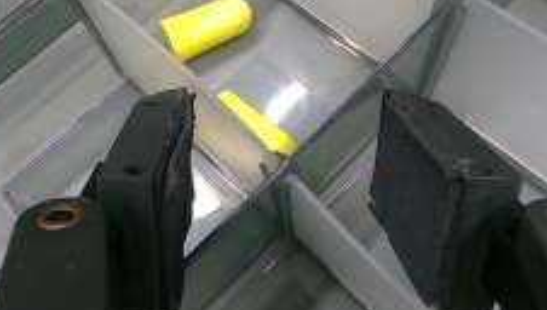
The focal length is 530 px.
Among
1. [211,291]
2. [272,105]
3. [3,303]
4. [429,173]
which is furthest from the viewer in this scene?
[272,105]

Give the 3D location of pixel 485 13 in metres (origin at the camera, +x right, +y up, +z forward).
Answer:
(0.039, 0.026, 0.097)

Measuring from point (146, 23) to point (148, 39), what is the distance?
5.6 centimetres

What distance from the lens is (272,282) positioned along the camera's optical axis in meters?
0.122

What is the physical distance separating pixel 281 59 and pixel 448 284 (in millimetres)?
90

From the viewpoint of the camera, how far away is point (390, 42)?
0.421 ft

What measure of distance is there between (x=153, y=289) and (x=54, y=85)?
0.100m

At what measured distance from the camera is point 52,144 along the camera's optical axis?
13.8 centimetres

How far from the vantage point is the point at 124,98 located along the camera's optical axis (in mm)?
143

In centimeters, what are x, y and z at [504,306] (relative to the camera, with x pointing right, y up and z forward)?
(2.6, -1.7, 6.2)

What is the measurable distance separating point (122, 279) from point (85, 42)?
0.344ft

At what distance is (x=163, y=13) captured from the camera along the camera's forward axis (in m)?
0.152

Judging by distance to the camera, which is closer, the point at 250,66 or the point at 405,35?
the point at 405,35

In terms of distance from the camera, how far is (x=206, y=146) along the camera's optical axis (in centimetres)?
12.9

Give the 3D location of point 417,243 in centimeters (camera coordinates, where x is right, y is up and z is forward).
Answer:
(1.9, -1.2, 7.3)

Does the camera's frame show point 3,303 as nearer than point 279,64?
Yes

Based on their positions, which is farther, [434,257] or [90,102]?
[90,102]

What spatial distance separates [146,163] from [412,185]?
0.119 ft

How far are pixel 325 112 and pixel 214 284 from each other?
5.4 centimetres

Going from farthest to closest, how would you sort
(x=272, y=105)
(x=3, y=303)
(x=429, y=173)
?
(x=272, y=105)
(x=429, y=173)
(x=3, y=303)

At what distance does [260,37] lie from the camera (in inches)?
5.77

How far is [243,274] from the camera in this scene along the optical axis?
12.2cm

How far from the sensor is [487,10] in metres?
0.096
